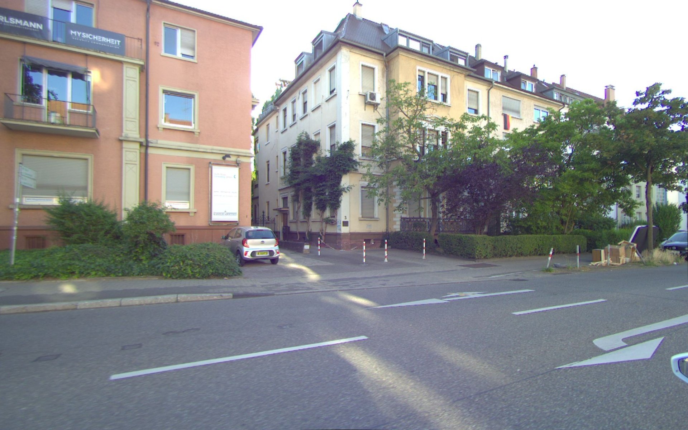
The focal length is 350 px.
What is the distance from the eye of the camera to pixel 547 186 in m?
20.9

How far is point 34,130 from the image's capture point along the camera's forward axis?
13.5m

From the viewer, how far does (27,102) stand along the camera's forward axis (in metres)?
13.3

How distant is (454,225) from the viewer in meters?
23.9

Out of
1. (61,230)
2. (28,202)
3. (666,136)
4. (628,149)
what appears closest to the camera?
(61,230)

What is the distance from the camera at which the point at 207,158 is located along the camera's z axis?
1703 centimetres

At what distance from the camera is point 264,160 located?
34.4 meters

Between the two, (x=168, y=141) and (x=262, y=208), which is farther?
(x=262, y=208)

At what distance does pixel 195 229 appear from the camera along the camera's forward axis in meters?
16.8

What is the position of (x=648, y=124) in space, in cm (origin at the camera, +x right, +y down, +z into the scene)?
(1386, -411, 1624)

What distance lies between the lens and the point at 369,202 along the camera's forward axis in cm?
2220

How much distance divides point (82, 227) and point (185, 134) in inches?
259

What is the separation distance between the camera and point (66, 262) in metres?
9.68

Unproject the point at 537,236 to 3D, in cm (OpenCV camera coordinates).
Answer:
(977, 92, 1805)

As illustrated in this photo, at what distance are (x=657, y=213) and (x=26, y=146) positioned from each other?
121ft

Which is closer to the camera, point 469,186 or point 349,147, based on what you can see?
point 469,186

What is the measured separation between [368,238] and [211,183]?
9711 millimetres

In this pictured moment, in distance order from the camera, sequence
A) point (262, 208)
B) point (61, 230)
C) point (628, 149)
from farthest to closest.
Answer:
point (262, 208) > point (628, 149) > point (61, 230)

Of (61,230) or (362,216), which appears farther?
(362,216)

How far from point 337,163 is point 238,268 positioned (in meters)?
10.4

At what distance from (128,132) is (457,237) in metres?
15.3

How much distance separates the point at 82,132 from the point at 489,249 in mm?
17921

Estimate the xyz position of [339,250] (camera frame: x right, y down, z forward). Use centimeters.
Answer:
(-40, 174, 1953)
